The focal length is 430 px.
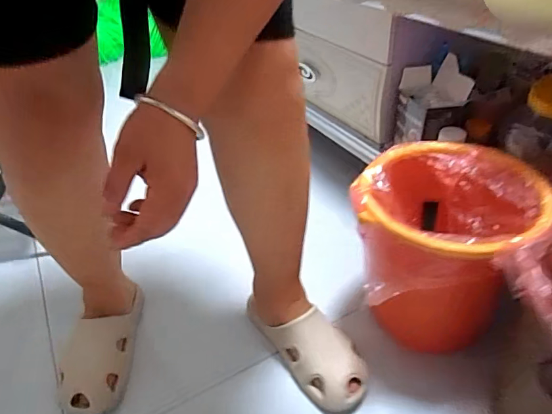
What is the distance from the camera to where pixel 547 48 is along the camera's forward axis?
552 mm

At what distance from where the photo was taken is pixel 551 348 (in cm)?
43.7

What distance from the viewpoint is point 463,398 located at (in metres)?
0.64

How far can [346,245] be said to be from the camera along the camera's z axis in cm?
104.4

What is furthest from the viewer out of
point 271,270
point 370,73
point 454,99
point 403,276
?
point 370,73

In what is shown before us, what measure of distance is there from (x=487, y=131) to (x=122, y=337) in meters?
0.81

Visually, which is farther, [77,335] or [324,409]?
[77,335]

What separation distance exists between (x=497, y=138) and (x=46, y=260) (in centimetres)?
97.8

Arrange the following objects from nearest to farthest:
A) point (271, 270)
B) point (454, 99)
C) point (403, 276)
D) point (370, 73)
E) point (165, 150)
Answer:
point (165, 150) → point (403, 276) → point (271, 270) → point (454, 99) → point (370, 73)

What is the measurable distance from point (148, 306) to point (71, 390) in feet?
0.65

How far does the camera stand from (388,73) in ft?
2.90

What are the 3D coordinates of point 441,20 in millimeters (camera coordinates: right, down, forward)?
(264, -297, 689)

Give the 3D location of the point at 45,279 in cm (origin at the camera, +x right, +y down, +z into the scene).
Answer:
(-49.1, 15.5, 90.8)

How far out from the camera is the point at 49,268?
0.92 m

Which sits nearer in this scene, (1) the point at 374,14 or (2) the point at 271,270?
(2) the point at 271,270

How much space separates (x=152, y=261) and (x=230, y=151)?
43.9 cm

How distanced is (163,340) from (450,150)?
60.7 centimetres

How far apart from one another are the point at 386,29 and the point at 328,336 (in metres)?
0.58

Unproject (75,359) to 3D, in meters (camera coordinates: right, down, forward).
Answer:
(-0.325, 0.247, 0.693)

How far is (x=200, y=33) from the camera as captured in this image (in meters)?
0.37

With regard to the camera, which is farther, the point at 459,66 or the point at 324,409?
the point at 459,66

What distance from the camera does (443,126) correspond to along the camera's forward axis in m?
0.83

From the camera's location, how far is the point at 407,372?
0.70 meters
